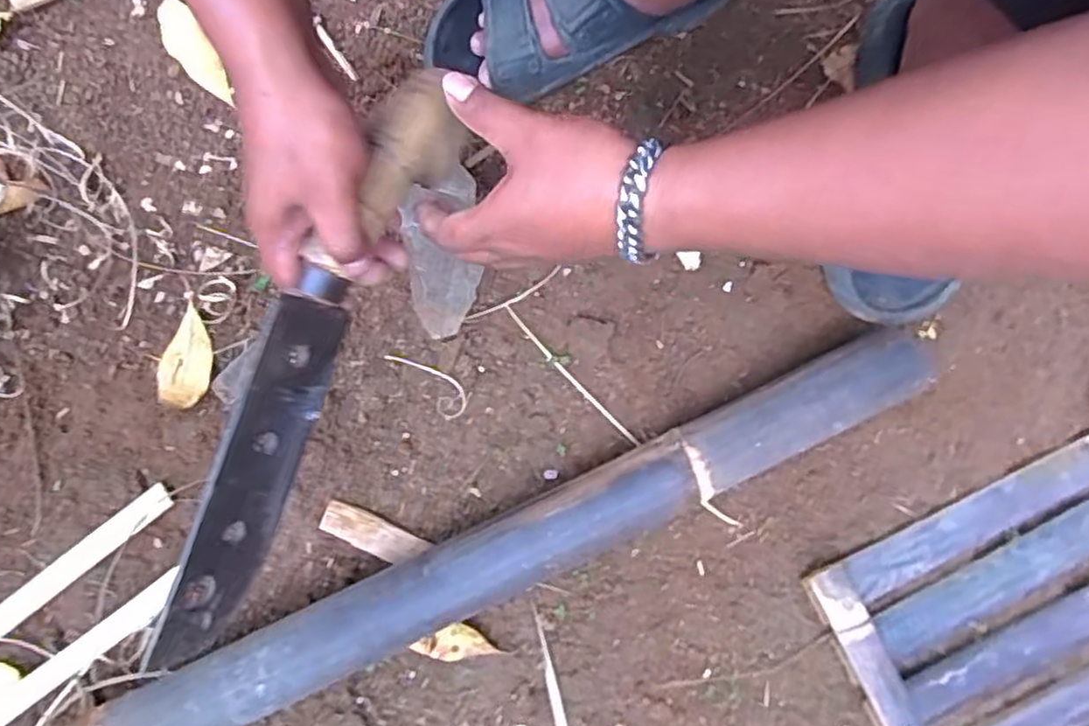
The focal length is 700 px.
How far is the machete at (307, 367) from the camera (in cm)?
40.9
